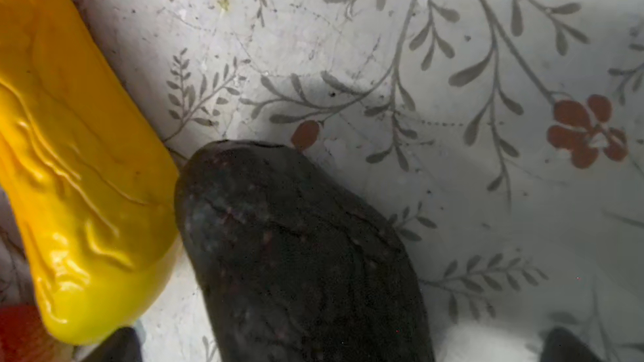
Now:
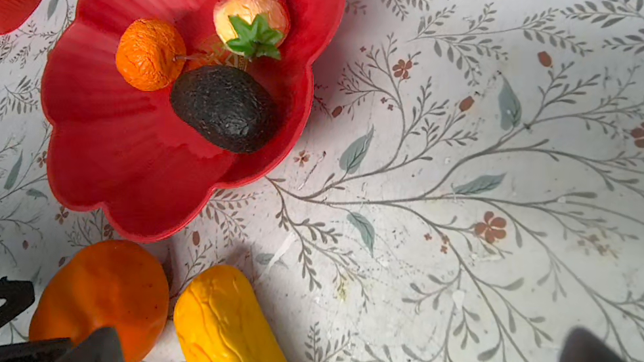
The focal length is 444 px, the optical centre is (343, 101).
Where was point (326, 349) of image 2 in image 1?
[201, 89]
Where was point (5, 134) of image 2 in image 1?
out of view
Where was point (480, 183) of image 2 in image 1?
out of view
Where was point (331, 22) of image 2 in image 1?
out of view
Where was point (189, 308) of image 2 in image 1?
out of view
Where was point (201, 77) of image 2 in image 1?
out of view
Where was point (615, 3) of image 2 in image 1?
out of view
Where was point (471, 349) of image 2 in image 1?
[440, 69]
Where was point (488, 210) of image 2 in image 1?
out of view
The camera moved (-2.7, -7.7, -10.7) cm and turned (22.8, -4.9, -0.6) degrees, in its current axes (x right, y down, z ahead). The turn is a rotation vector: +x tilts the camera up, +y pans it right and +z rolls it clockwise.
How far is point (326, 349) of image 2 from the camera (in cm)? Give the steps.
In image 1: (201, 89)
Lens distortion: small, but non-square pixels can throw off triangulation
Estimated depth ≈ 25.3 cm
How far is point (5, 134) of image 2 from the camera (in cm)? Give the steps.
In image 1: out of view, so can't triangulate
Estimated depth ≈ 43.0 cm
